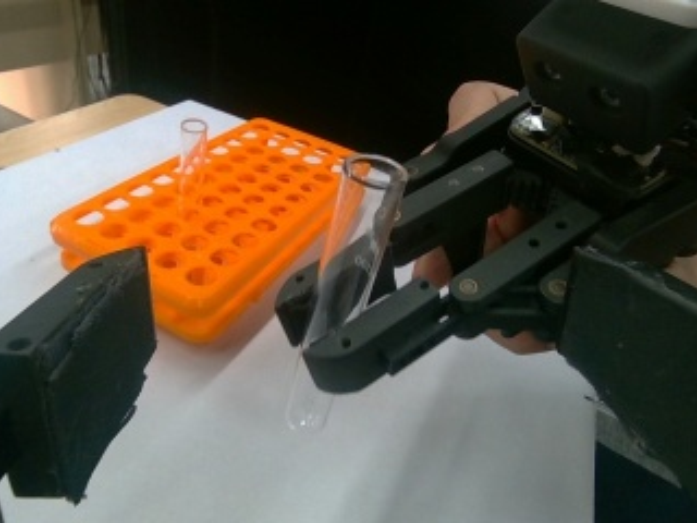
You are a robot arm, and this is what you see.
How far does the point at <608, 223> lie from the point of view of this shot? 14.2 centimeters
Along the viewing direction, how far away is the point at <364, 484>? 24.1 centimeters
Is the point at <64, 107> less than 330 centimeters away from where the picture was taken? yes
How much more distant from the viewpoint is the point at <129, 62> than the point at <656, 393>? 126.1 centimeters
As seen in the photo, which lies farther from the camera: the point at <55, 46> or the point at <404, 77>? the point at <55, 46>
